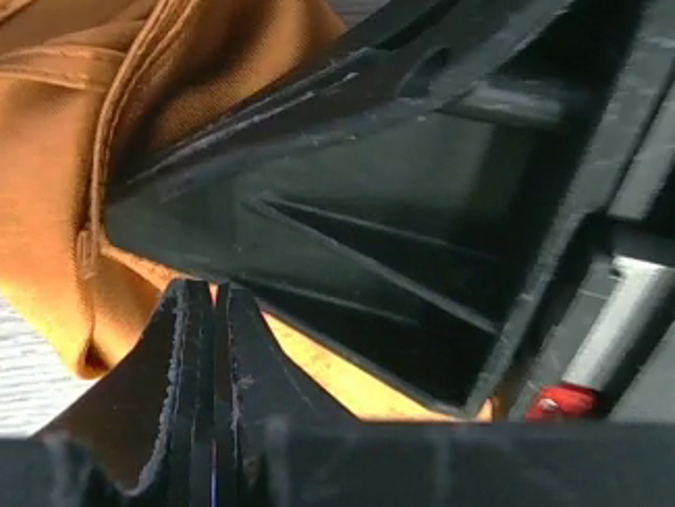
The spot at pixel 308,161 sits 5 inches from the camera.
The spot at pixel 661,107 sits 4 inches from the camera.
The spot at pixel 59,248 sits 6 inches from the camera.
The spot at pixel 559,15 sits 4 inches from the camera.
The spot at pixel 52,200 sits 6 inches from the camera.
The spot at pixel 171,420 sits 3 inches from the camera.
